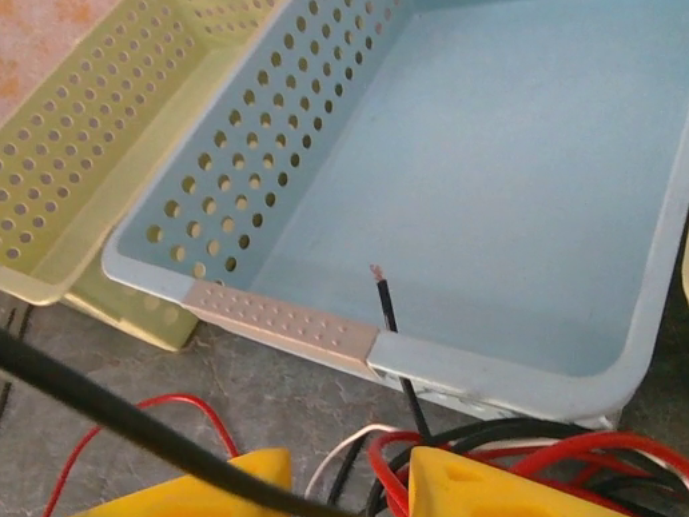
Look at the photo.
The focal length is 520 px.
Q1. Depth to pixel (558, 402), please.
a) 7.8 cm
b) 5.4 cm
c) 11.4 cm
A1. c

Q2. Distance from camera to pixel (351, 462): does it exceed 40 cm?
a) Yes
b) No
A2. b

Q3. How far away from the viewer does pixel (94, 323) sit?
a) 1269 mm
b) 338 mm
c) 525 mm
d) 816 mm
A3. b

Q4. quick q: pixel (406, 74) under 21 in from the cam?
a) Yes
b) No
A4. a

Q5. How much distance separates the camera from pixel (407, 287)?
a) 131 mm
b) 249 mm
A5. b

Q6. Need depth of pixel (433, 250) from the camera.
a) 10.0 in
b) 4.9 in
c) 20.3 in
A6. a

